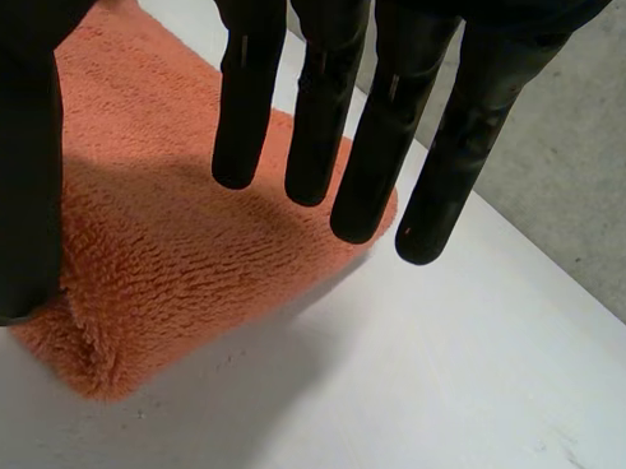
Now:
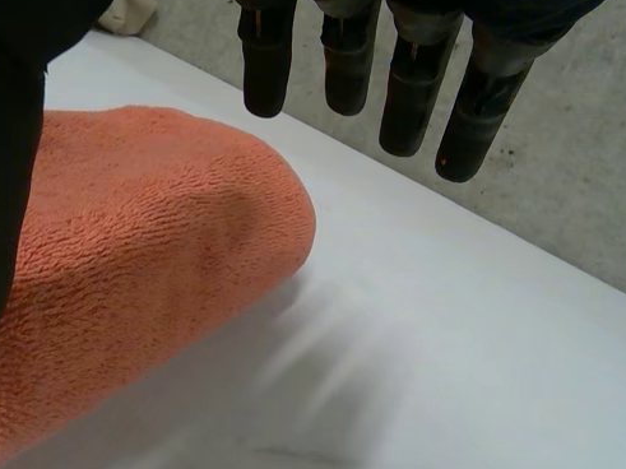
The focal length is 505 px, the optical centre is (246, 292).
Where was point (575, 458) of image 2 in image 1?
[474, 366]
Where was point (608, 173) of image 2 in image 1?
[576, 148]
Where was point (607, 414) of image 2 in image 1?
[514, 345]
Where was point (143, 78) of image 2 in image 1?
out of view
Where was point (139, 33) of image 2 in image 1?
out of view
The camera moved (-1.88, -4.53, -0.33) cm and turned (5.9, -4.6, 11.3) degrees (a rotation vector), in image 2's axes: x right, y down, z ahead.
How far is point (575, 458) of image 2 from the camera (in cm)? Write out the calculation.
Same point in image 1: (474, 366)
Lens distortion: small
With the camera's turn undone = (474, 366) rotated by (-5.9, 4.6, -11.3) degrees = (545, 371)
Parallax in y = 371 - 458 = -87 px
Pixels from centre = 371 - 292 = 79 px
Depth = (focal length * move down - pixels from centre * move ahead) / parallax = (505 * (-4.53) - 79 * (-0.33)) / (-87) = (-2287.65 - (-26.07)) / (-87) = -2261.58 / (-87) = 26.0 cm
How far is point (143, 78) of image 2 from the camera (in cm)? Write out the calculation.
Same point in image 1: out of view, so can't triangulate
Estimated depth ≈ 58.1 cm
